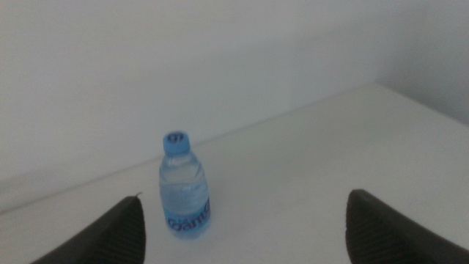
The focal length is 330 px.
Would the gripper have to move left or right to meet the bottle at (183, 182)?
left

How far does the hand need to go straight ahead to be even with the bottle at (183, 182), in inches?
10.1 inches

